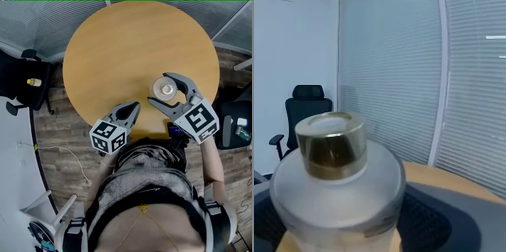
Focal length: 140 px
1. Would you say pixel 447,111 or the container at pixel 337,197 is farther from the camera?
pixel 447,111
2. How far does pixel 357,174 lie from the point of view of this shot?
~2.5 inches
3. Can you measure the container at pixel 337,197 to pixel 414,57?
~36.6 inches
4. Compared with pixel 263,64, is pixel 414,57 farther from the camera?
no
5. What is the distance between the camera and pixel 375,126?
~45.9 inches
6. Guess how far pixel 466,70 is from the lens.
~26.4 inches
